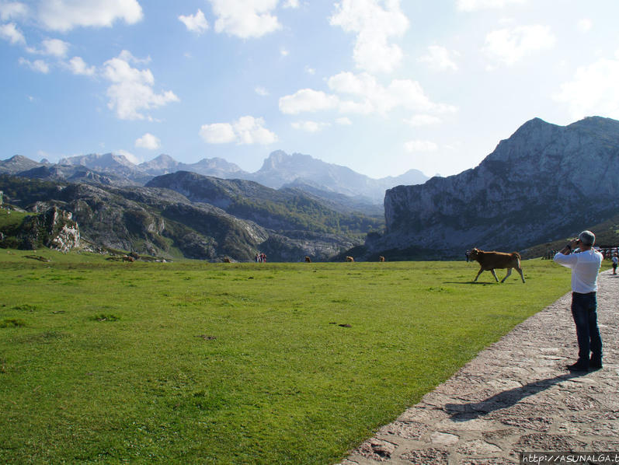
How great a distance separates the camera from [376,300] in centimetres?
2029

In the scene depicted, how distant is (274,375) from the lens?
911cm

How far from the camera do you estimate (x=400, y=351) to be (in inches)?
431

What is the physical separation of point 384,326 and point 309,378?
593cm

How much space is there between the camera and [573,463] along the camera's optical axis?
548cm

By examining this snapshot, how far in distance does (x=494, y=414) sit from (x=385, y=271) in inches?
1432

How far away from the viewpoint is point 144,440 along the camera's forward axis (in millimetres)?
6411

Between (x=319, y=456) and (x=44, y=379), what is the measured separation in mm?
6958

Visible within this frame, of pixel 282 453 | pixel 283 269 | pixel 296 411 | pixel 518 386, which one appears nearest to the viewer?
pixel 282 453

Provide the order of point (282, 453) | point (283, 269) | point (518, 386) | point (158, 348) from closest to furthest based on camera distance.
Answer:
1. point (282, 453)
2. point (518, 386)
3. point (158, 348)
4. point (283, 269)

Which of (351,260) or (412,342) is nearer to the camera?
(412,342)

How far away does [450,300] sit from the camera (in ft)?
65.7

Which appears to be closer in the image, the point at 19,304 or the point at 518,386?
the point at 518,386

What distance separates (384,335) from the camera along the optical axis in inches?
500

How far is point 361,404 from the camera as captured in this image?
7.53m

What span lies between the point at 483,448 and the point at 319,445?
265cm

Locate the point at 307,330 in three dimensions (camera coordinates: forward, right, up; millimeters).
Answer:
(13375, -41, -3494)

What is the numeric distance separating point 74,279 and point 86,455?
29.7 metres

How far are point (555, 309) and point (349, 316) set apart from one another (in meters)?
10.2

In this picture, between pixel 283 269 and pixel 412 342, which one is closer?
pixel 412 342

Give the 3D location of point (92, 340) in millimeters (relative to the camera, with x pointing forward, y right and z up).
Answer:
(11988, -6741, -3379)

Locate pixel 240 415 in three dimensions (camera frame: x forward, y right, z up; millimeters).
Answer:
(7129, -1288, -3438)

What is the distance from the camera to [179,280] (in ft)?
105
